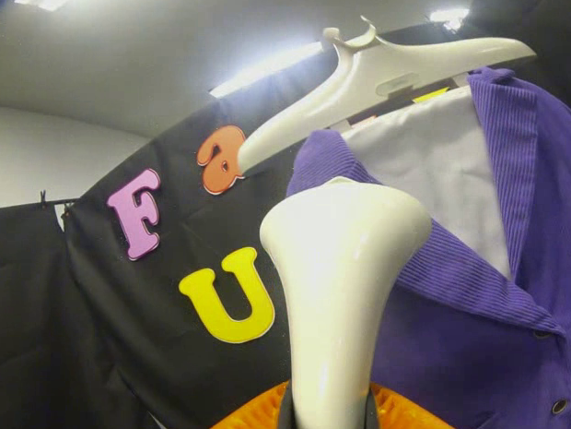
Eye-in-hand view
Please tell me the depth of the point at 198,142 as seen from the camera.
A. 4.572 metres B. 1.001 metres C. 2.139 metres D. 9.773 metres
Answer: B.
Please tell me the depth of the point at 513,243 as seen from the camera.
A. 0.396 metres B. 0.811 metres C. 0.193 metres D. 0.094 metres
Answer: C.
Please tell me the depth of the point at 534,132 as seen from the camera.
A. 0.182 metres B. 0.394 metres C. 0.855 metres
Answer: A.
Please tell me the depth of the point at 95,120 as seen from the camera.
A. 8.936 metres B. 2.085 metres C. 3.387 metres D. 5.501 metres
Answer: B.
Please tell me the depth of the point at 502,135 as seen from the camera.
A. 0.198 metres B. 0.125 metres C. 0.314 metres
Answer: A.
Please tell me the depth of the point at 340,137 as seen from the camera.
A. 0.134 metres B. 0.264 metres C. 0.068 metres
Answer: B.
